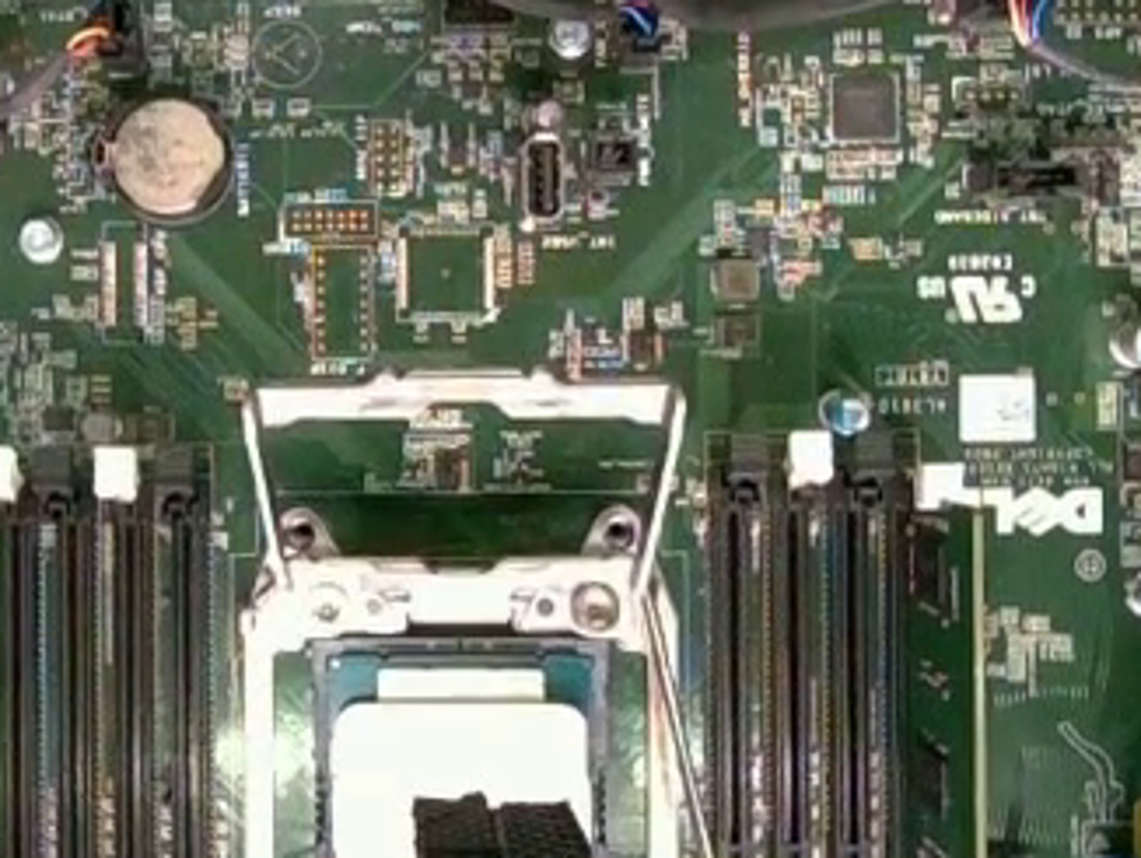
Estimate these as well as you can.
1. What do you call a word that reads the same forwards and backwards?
A palindrome
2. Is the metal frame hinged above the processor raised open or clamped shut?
Raised open
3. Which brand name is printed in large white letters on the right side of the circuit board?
Dell
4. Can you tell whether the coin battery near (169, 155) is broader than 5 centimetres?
No
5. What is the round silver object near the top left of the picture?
A coin cell battery
